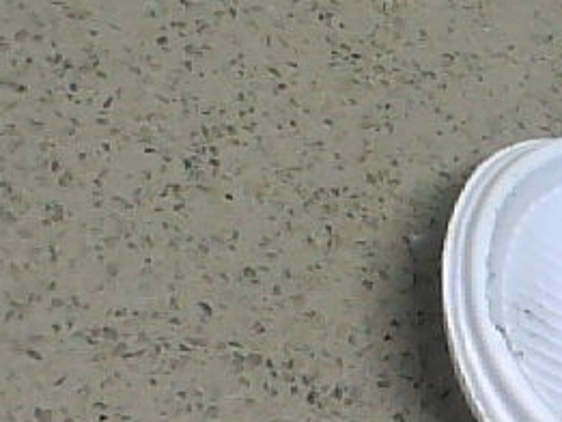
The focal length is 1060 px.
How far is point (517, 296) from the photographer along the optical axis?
214 millimetres

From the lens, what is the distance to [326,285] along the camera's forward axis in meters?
0.23

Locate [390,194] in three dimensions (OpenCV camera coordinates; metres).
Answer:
(0.026, -0.004, 0.251)

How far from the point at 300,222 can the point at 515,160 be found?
50 millimetres

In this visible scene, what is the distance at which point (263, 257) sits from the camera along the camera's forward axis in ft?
0.76

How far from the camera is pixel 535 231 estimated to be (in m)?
0.23

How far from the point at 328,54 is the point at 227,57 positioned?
27mm

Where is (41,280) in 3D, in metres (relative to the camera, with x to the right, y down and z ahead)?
(-0.046, 0.014, 0.214)

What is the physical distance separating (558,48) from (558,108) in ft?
0.07

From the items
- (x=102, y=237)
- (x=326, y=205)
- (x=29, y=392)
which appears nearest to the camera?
(x=29, y=392)

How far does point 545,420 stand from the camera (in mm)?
196

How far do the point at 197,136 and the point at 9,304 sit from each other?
2.28 inches

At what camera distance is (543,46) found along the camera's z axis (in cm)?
29.3

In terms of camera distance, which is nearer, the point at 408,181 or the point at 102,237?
the point at 102,237

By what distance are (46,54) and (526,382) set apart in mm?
126

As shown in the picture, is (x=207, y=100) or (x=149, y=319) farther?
(x=207, y=100)

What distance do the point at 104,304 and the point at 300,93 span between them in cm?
7.5

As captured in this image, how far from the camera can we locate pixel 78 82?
0.24 m

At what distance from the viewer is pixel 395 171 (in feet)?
0.84

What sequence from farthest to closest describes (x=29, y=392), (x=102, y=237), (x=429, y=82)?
(x=429, y=82) → (x=102, y=237) → (x=29, y=392)

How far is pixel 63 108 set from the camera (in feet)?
0.77

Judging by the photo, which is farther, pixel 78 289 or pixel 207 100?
pixel 207 100

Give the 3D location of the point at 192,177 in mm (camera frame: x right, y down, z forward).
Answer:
(-19, -7, 236)
